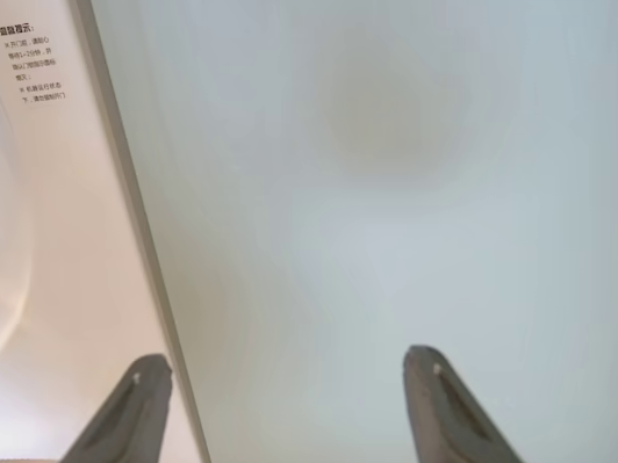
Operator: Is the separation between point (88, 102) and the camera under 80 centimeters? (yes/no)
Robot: yes
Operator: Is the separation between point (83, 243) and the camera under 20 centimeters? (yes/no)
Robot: no
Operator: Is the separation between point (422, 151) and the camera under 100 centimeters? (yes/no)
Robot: yes
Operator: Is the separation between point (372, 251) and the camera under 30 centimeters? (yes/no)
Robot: no
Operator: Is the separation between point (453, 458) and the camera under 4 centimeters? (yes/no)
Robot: no
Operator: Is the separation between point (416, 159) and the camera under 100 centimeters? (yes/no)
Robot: yes
